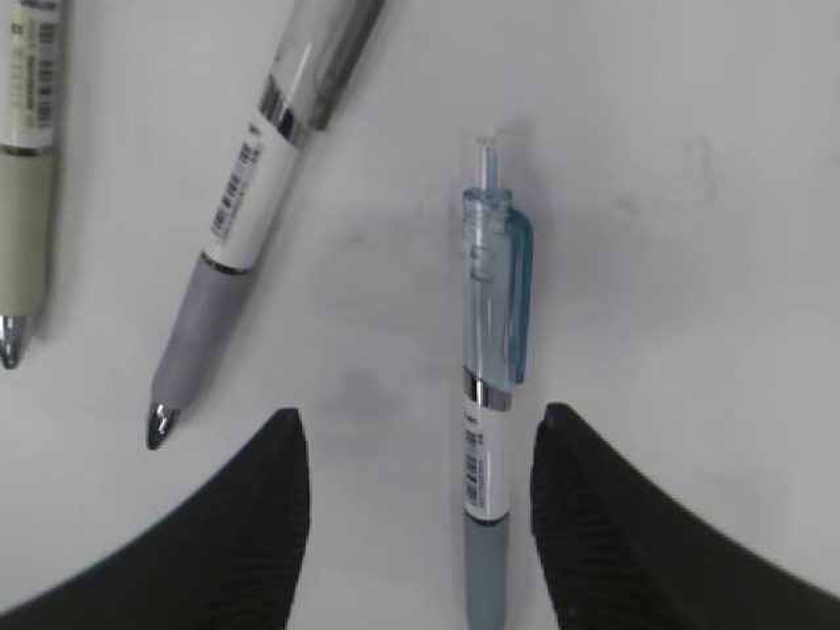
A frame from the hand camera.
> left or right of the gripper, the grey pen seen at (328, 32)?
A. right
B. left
B
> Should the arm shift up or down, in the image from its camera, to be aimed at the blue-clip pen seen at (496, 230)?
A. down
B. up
B
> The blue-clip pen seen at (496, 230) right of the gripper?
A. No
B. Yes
B
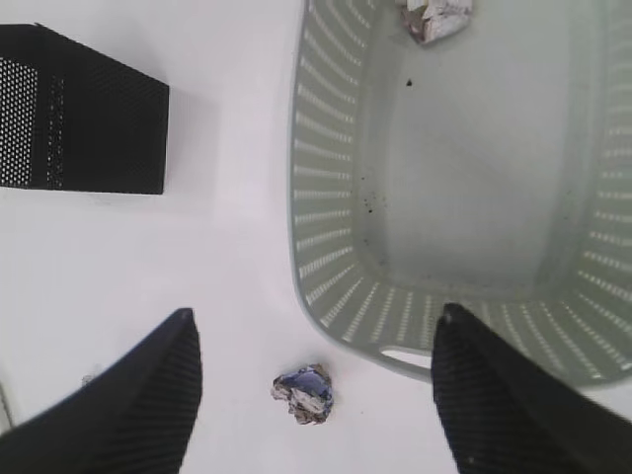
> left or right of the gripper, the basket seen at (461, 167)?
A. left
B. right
B
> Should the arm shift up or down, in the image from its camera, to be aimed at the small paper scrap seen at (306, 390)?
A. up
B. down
B
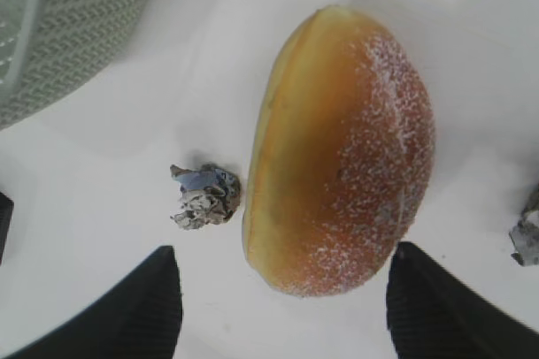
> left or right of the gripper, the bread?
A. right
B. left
A
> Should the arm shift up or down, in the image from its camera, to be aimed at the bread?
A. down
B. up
B
